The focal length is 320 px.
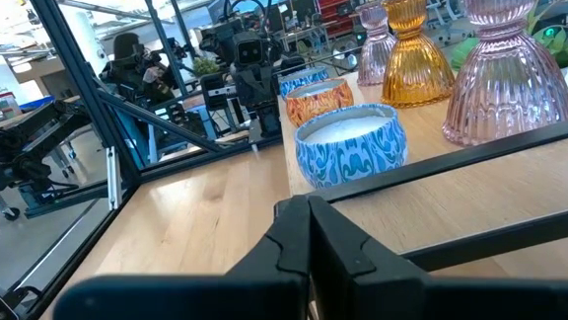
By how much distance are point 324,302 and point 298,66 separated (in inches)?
20.76

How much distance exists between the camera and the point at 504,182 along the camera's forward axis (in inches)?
5.98

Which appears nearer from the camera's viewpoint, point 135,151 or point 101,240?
point 101,240

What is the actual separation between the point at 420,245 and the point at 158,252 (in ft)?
1.393

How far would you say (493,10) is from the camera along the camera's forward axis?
165 millimetres

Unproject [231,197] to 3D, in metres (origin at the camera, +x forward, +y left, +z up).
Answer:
(0.566, 0.093, -0.065)

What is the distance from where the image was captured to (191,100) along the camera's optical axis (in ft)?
6.687

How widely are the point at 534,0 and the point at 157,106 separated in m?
2.095

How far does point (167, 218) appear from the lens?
1.829ft

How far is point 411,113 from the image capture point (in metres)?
0.269

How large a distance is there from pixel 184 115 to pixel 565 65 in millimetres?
1980

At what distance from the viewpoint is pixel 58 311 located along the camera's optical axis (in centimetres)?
3.5

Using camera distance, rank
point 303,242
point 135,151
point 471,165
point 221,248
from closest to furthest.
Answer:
point 303,242 < point 471,165 < point 221,248 < point 135,151

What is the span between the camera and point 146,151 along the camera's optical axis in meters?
0.852

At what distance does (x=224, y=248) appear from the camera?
0.430 metres

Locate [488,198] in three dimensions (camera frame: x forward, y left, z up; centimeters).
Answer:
(14.5, -9.2, -1.7)

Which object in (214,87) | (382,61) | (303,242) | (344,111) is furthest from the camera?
(214,87)

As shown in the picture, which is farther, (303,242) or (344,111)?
(344,111)

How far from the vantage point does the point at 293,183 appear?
212 millimetres

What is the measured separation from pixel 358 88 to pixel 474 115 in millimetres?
226

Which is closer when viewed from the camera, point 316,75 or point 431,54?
point 431,54

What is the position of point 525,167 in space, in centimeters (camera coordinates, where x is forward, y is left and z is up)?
(15.8, -11.8, -0.4)

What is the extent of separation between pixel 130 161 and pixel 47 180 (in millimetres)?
231
